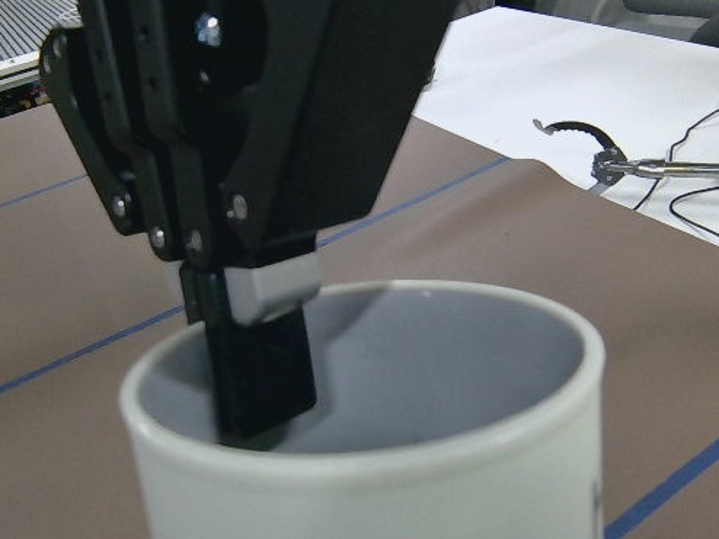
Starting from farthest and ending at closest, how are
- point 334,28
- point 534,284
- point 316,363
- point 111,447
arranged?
1. point 534,284
2. point 111,447
3. point 316,363
4. point 334,28

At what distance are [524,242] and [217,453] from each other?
0.57 metres

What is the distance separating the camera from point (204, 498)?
12.7cm

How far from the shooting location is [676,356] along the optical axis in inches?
20.26

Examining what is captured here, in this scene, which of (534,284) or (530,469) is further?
(534,284)

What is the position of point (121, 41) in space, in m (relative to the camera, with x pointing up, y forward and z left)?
(0.051, 0.145, 0.053)

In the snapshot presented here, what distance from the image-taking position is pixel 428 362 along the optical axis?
196 mm

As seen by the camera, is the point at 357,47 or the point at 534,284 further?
the point at 534,284

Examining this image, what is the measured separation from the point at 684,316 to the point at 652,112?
2.108 feet

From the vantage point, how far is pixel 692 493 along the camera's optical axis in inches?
16.66

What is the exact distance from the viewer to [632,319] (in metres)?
0.55

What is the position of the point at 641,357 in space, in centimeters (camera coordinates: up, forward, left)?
(-6.6, 51.8, -21.1)

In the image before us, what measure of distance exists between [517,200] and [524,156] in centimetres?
32.7

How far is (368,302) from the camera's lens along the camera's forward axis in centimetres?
19.6

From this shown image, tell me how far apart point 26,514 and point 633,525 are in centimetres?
40.4

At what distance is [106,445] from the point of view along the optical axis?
1.698 feet

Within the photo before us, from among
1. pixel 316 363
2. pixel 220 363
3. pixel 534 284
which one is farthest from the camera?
pixel 534 284

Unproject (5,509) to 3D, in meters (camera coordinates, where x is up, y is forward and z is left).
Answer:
(-0.173, 0.479, 0.256)

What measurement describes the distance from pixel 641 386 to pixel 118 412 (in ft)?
1.32

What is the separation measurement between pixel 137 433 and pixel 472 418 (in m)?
0.09

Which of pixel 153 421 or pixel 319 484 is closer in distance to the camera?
pixel 319 484

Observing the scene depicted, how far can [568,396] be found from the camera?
0.440ft

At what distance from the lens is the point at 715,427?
18.07 inches
